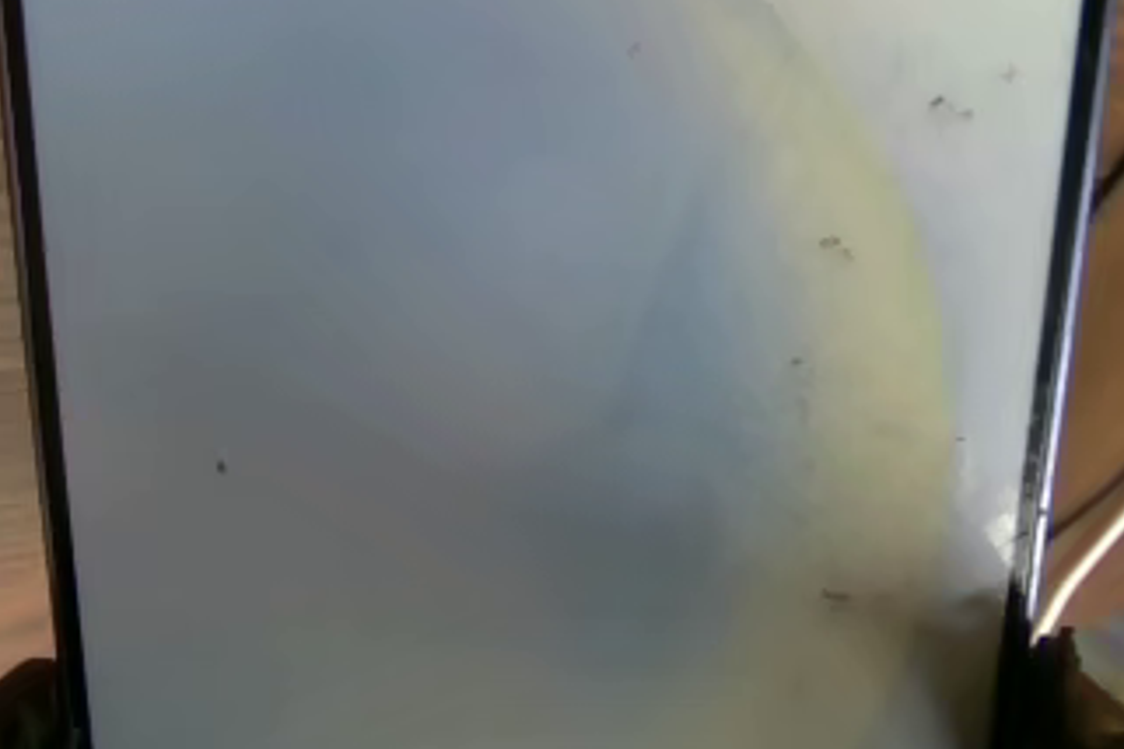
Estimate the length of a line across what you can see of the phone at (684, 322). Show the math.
True span ≈ 7.5 cm
Opposite edges: (26, 322), (1069, 322)
Span in pixels = 1069 − 26 = 1043 px
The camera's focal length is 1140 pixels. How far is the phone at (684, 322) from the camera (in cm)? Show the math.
Depth = focal length × true span ÷ span in pixels = 1140 × 7.5 ÷ 1043 = 8.2 cm
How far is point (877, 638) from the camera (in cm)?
8.9
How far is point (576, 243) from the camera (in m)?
0.080
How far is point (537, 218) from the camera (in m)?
0.080
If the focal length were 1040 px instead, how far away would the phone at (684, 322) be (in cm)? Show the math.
Depth = focal length × true span ÷ span in pixels = 1040 × 7.5 ÷ 1043 = 7.5 cm
